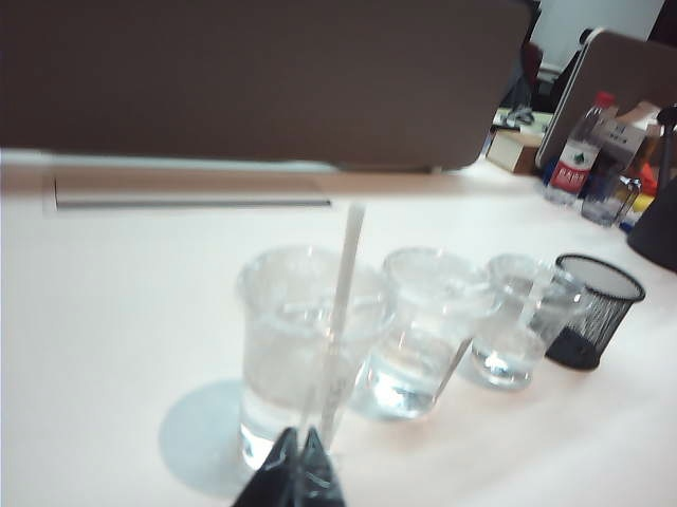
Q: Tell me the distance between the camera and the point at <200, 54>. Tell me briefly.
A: 66.9 centimetres, roughly.
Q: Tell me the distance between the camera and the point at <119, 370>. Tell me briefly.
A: 38.2 centimetres, roughly.
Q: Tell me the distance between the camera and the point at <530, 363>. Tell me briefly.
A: 45.8 centimetres, roughly.
